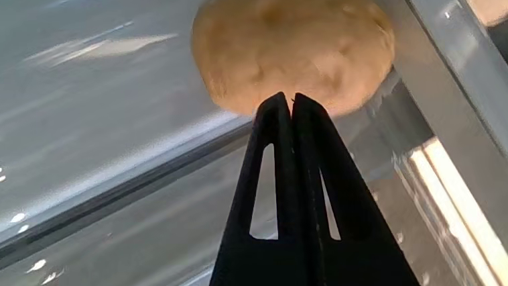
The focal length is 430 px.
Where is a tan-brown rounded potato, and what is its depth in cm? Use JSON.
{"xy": [303, 55], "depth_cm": 16.1}
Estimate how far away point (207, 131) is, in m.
0.23
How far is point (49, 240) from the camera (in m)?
0.24
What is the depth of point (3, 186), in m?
0.20
